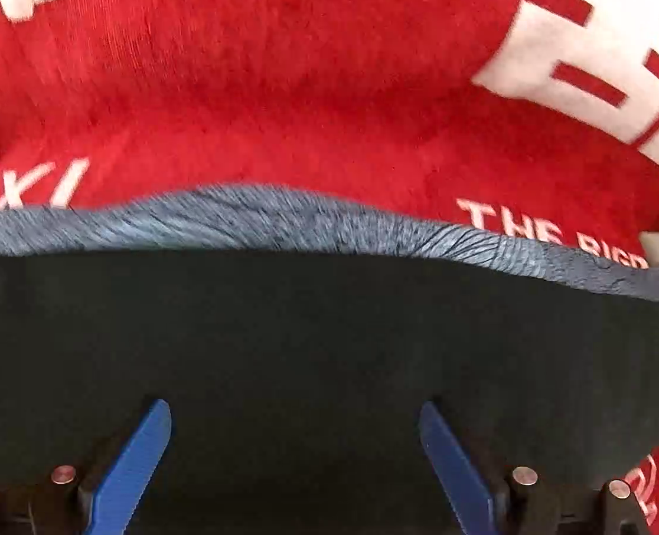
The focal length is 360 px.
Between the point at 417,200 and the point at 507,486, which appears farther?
the point at 417,200

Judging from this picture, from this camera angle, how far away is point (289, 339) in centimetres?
16.0

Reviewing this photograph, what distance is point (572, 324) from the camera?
0.608ft

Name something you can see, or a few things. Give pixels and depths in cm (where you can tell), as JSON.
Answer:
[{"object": "blue-grey ribbed waistband", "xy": [232, 223]}, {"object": "red blanket", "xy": [232, 76]}, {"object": "black pants", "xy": [267, 371], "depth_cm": 15.3}]

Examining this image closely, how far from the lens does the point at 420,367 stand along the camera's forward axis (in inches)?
6.41

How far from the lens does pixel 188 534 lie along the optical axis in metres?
0.115

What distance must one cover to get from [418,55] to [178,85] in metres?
0.123

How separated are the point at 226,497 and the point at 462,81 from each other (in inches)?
9.09

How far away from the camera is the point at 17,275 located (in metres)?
0.148

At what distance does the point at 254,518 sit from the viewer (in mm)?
124

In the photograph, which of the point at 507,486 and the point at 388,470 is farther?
the point at 388,470

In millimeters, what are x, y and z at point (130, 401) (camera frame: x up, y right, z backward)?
(-59, -88, -137)

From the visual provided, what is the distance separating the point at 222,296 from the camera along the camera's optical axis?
16.3 cm

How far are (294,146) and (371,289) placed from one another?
8.8cm

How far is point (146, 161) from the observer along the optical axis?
0.174m

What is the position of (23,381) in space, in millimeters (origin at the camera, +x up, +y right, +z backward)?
(-55, -154, -129)

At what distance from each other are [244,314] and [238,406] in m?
0.042

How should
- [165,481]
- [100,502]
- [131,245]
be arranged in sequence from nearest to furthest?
[100,502] < [165,481] < [131,245]
